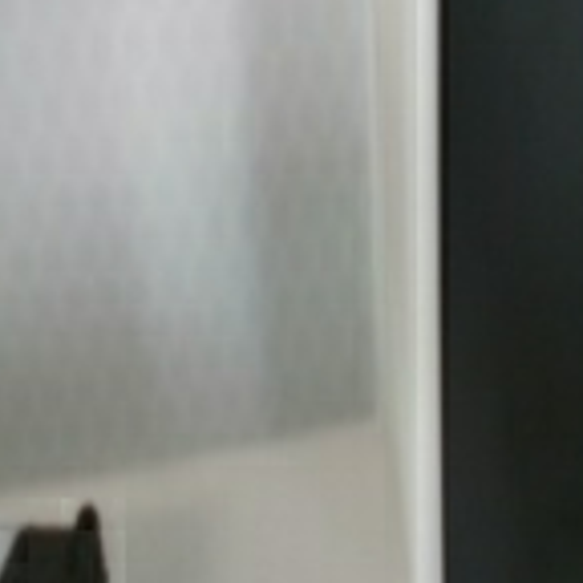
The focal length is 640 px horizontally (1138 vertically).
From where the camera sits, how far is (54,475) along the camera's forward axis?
0.147 m

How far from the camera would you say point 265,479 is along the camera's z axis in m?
0.139

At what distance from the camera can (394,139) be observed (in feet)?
0.417

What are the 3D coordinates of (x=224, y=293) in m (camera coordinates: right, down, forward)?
(-0.014, 0.000, 0.139)

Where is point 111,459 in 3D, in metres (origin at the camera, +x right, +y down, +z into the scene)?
(-0.040, 0.021, 0.146)

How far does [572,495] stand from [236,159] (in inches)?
3.64

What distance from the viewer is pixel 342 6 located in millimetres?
128

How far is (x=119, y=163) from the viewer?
0.133 meters

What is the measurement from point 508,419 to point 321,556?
0.177 feet

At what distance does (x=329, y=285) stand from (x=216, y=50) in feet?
0.122

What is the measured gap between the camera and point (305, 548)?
0.123 meters

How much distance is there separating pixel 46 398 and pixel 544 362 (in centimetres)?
11.2

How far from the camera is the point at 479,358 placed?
145mm

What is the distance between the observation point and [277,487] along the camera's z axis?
0.136m

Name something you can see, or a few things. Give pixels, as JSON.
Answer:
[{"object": "box wall", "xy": [410, 192]}]
